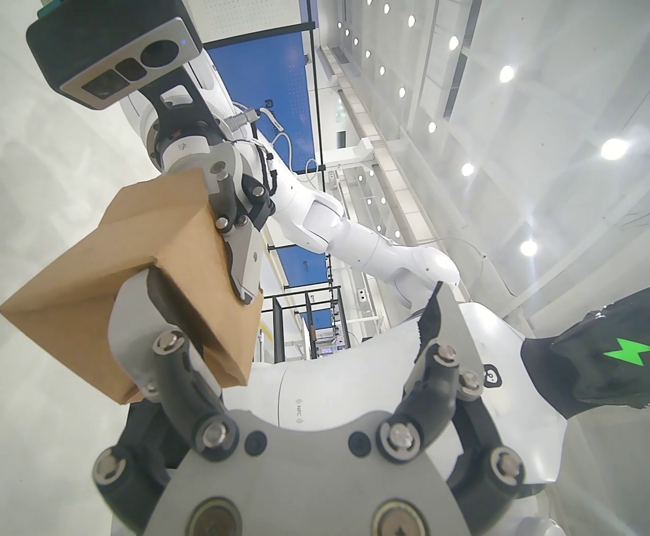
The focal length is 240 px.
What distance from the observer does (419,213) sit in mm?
5565

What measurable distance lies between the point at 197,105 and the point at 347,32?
9.304m

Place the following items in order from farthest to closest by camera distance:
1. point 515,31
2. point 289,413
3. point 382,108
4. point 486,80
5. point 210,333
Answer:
1. point 382,108
2. point 486,80
3. point 515,31
4. point 289,413
5. point 210,333

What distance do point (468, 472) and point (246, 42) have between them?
296.5 centimetres

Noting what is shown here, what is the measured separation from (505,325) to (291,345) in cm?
330.0

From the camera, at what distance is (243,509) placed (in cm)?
4.9

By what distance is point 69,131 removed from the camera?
0.297m

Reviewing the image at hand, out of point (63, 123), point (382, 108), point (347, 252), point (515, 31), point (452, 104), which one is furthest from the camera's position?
point (382, 108)

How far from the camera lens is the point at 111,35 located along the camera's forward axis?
0.087m

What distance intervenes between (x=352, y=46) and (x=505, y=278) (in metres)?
7.440

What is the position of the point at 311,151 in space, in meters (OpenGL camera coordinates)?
(0.011, 1.475, -2.930)

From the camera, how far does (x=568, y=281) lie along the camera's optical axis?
3.237 metres

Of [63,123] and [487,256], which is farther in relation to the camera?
[487,256]

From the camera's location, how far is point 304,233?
440mm

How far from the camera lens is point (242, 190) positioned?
16.4cm

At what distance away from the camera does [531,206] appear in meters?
3.498

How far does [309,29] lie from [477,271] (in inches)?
183.61

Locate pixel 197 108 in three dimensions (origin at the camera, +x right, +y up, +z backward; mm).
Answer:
(-87, 127, -183)

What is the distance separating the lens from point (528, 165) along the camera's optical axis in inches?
134.16

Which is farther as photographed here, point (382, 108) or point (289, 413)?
point (382, 108)

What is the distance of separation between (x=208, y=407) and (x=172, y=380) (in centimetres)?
1.3

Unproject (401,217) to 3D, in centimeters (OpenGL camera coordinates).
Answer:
(216.3, 130.0, -573.0)

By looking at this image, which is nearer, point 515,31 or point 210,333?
point 210,333
